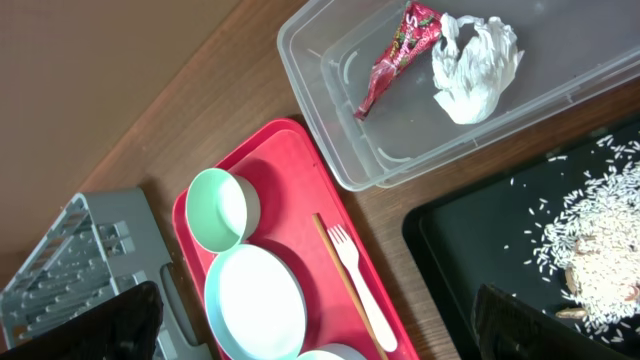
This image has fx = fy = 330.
Please estimate how far the red tray seen at (x=274, y=159) lies ahead of the gripper tips along its pointing axis. Report lengths in metres. 0.355
Please estimate how far the white napkin seen at (x=472, y=79) lies ahead of the gripper tips along its pointing axis. Report lengths in metres. 0.239
Please estimate how far the large round white plate seen at (x=254, y=299) lies ahead of the gripper tips along its pointing axis. Report lengths in metres. 0.289
Please estimate how far the red wrapper seen at (x=416, y=36) lies ahead of the gripper tips along its pointing axis. Report lengths in metres. 0.303
Relative to where the hand is now, is the large round white plate seen at (x=254, y=299) left or right? left
In the hand cam, gripper up or down to aim squarely at the large round white plate seen at (x=254, y=299)? down
To grab the white napkin seen at (x=472, y=79), do I steer left or right? right
